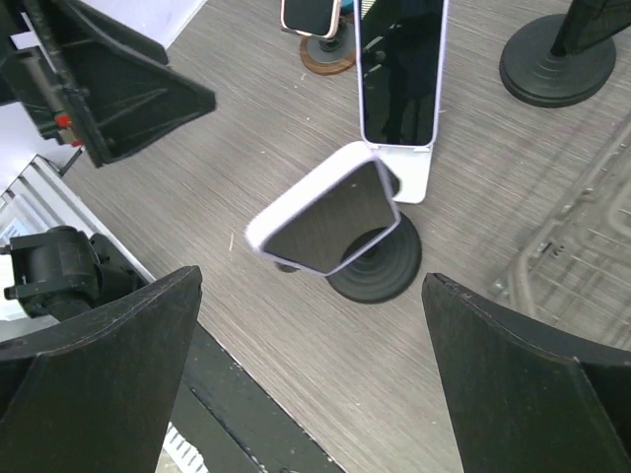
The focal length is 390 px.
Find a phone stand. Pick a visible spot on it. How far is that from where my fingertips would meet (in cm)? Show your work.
Where the fingertips would meet: at (309, 282), depth: about 14.9 cm
Phone stand: at (546, 79), depth: about 41.0 cm
Ahead = object depth - fingertip depth = 41.0 - 14.9 = 26.1 cm
Right of the fingertips: about 25.0 cm
Down from the fingertips: about -18.6 cm
Straight-line distance = sqrt(ahead^2 + right^2 + down^2) = sqrt(26.1^2 + 25.0^2 + (-18.6)^2) = 40.6 cm
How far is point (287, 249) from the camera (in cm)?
20.5
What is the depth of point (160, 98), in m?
0.228
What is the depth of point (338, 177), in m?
0.172
